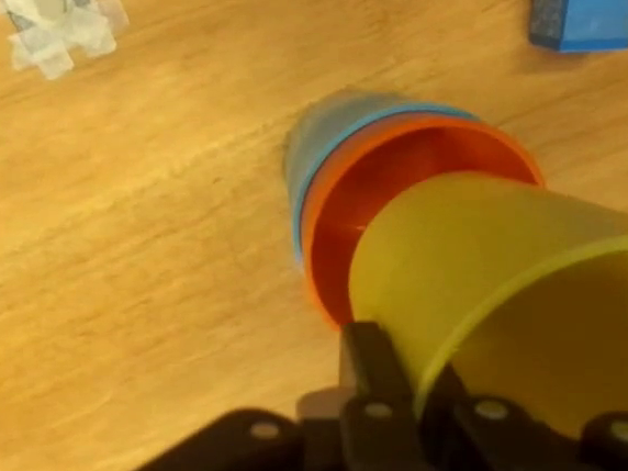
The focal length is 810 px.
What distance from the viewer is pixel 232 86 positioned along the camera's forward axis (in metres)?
0.328

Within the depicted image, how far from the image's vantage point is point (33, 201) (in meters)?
0.329

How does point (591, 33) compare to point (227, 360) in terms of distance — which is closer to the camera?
point (591, 33)

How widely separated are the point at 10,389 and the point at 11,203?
0.090 m

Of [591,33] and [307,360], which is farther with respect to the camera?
[307,360]

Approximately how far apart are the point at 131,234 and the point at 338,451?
0.777 ft

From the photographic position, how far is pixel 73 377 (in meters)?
0.361

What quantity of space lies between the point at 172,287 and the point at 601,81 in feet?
0.664

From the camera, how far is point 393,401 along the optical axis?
0.134 m

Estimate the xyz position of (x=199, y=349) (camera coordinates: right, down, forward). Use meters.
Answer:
(-0.053, 0.053, 0.367)

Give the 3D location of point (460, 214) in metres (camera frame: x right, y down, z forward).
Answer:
(0.031, -0.004, 0.179)

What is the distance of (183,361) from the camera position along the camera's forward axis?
368 millimetres

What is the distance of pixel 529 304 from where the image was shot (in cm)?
22.7

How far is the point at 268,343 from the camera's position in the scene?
1.222 ft

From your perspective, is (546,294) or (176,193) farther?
(176,193)

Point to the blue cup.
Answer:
[323,133]

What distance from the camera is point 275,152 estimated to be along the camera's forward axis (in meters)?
0.341

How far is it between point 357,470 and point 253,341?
0.886 ft

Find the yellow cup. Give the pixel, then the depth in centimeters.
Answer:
[488, 231], 16.2 centimeters
